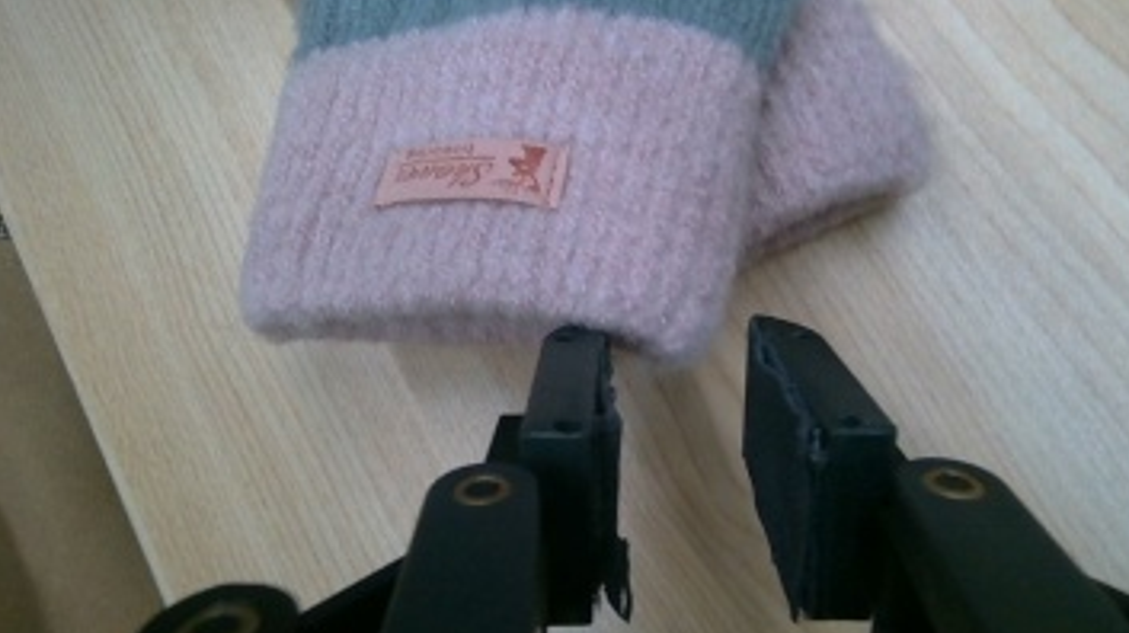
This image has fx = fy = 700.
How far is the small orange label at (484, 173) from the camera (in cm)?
11.7
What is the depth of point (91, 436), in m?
0.15
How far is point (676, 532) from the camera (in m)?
0.13
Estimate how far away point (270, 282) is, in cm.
11.2
